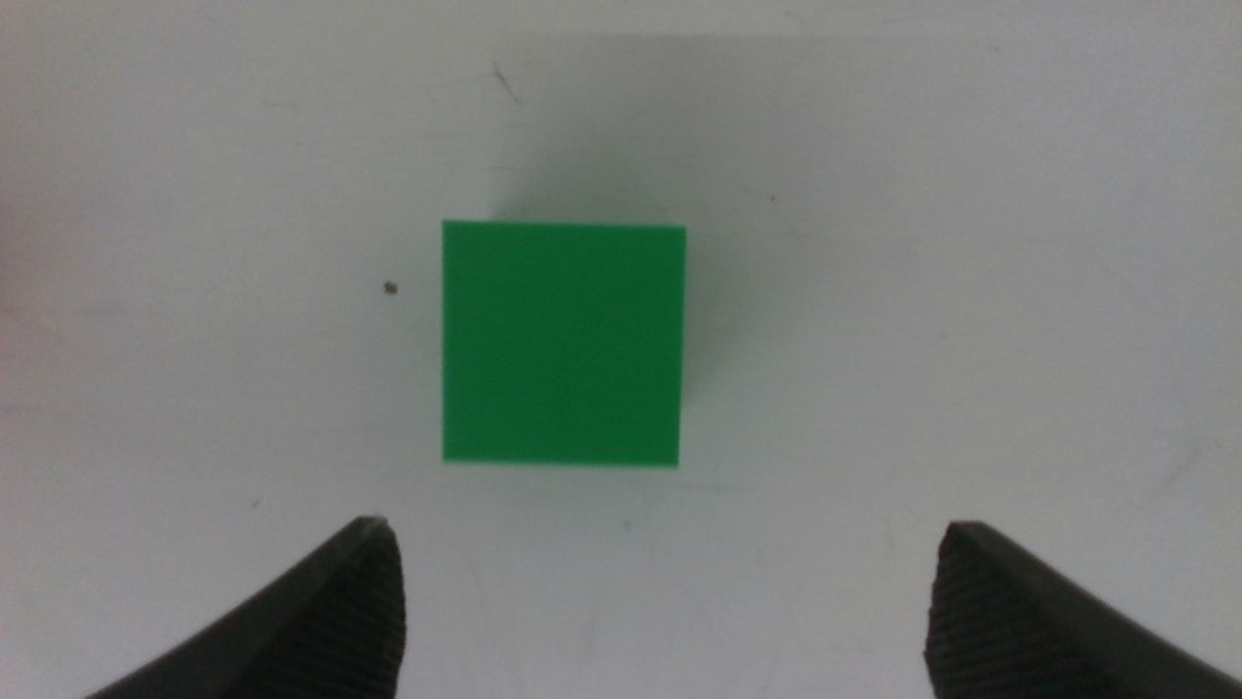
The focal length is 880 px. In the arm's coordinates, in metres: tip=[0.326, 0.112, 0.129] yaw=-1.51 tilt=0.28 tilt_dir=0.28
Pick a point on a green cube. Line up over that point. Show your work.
Green cube: pixel (563, 342)
Where the gripper would land: (673, 473)
Error right in the picture ≈ -0.023 m
Error up in the picture ≈ 0.028 m
Picture right, in the arm's axes = (cos(yaw), sin(yaw)) = (cos(-1.51), sin(-1.51)) = (0.061, -0.998)
Picture up, in the arm's axes = (-sin(yaw), cos(yaw)) = (0.998, 0.061)
Move = error right · picture right + error up · picture up = -0.023 · (0.061, -0.998) + 0.028 · (0.998, 0.061) = (0.027, 0.025) m
New position = tip + move = (0.326, 0.112) + (0.027, 0.025) = (0.353, 0.137) m
Length of the move = √(0.027² + 0.025²) = 0.037 m
Lined up before the move (within 0.02 m)? 0.037 ≥ 0.02, so no
